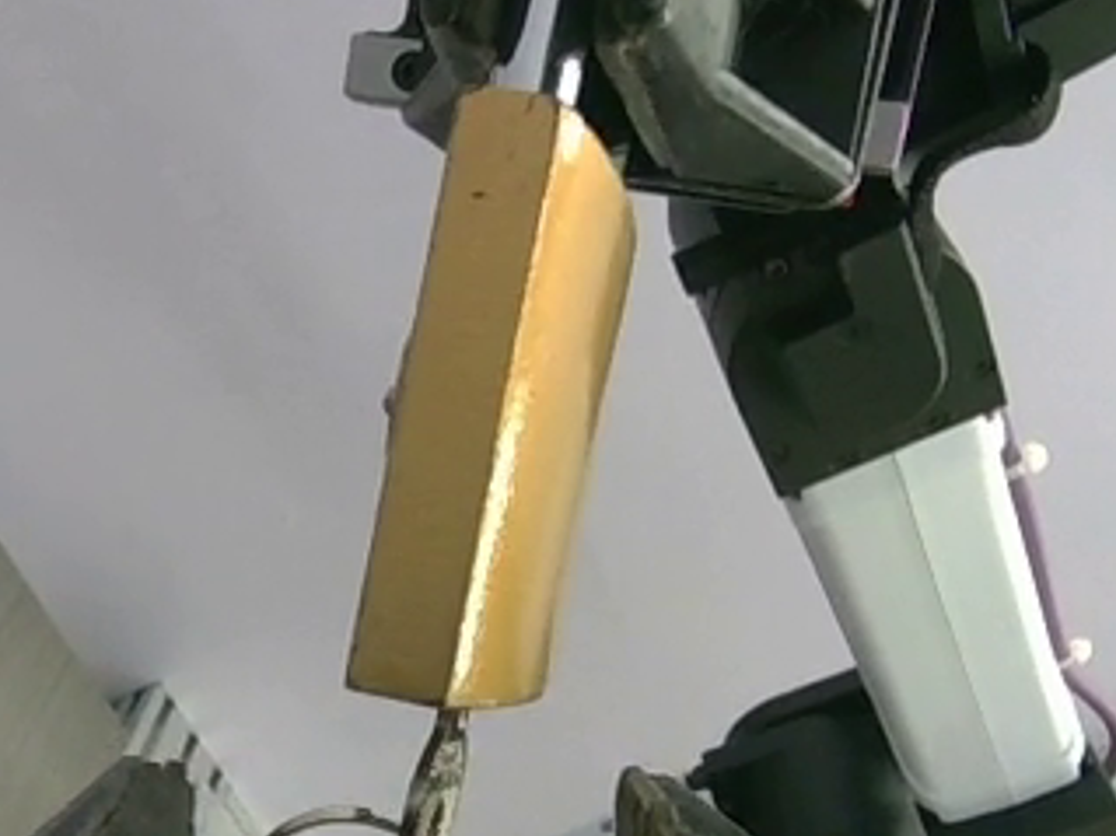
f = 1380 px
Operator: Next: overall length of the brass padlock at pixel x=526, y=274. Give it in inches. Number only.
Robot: 1.9
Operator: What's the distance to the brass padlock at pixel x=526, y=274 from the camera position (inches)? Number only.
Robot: 4.3
